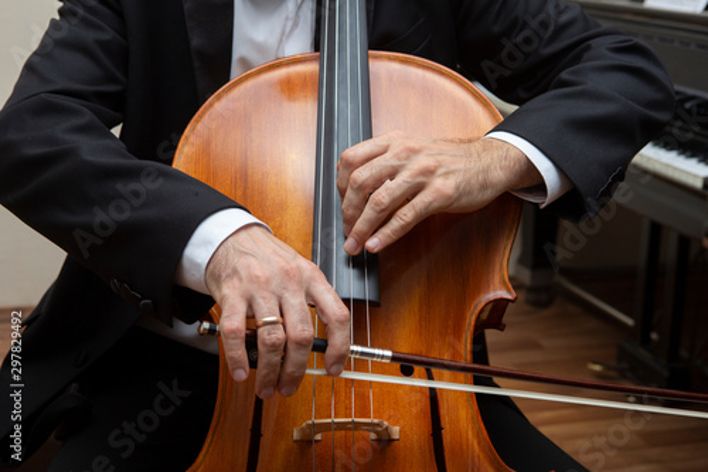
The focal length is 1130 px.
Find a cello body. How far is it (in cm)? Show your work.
Location: (412, 277)
Endpoints: (316, 55), (387, 469)
Apparent size = sqrt((387 - 316)^2 + (469 - 55)^2) = 420 px
Physical size: about 38.4 cm
Distance = focal length * physical size / apparent size = 1130 * 38.4 / 420 = 103.3 cm
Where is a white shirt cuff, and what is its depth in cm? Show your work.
Location: (208, 245)
Endpoints: (179, 284), (240, 209)
Apparent size = sqrt((240 - 179)^2 + (284 - 209)^2) = 97 px
Physical size: about 8.2 cm
Distance = focal length * physical size / apparent size = 1130 * 8.2 / 97 = 95.5 cm
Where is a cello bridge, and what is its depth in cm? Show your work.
Location: (346, 425)
Endpoints: (293, 428), (400, 428)
Apparent size = 400 - 293 = 107 px
Physical size: about 8.8 cm
Distance = focal length * physical size / apparent size = 1130 * 8.8 / 107 = 92.9 cm
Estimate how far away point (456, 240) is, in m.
1.049
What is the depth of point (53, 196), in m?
1.010
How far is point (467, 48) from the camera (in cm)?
132.5
